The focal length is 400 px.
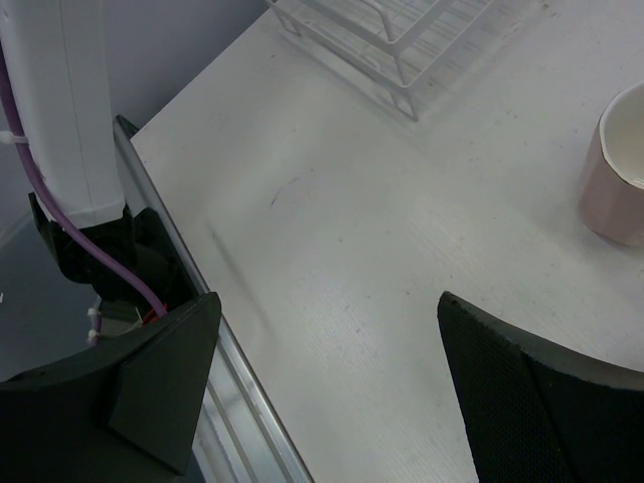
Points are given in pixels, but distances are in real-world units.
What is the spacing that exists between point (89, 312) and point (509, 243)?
485 mm

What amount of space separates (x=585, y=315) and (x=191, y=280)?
0.376 metres

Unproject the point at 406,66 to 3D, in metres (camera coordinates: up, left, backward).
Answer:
(0.199, -0.083, -0.433)

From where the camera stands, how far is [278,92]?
1.618 feet

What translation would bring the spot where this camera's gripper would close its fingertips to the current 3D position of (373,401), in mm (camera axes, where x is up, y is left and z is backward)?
(-113, -39, -186)

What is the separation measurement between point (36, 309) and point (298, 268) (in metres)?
0.388

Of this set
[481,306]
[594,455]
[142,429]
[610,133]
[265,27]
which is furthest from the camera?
[265,27]

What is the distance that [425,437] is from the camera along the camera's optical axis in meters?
0.312

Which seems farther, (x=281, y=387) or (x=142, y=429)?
(x=281, y=387)

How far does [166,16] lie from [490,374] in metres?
0.606

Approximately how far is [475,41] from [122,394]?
45.5 cm

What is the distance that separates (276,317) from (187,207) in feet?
0.636

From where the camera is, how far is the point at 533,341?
0.310 ft

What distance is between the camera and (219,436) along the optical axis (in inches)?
14.69

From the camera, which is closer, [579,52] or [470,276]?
[470,276]

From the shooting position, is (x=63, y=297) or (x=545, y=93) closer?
(x=545, y=93)

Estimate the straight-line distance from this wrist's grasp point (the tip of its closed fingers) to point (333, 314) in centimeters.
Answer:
22.9

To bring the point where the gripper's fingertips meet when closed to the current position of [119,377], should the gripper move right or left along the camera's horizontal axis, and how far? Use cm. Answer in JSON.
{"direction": "left", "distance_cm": 4.1}

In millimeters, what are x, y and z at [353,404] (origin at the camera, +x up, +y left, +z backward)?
(-135, -20, -341)

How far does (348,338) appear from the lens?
1.183 feet

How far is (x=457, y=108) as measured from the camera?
39.4 centimetres

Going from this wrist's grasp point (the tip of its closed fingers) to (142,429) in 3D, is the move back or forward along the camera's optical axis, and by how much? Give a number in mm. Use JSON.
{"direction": "back", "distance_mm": 60}

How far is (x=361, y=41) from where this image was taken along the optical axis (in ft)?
1.537

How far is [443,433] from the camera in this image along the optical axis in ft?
1.013

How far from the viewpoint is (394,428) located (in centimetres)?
32.3

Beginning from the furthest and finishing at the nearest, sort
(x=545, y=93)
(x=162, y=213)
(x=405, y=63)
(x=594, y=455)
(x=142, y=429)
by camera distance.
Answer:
(x=162, y=213)
(x=405, y=63)
(x=545, y=93)
(x=142, y=429)
(x=594, y=455)

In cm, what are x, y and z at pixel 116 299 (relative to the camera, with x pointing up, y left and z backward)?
(-5.0, 20.9, -38.3)
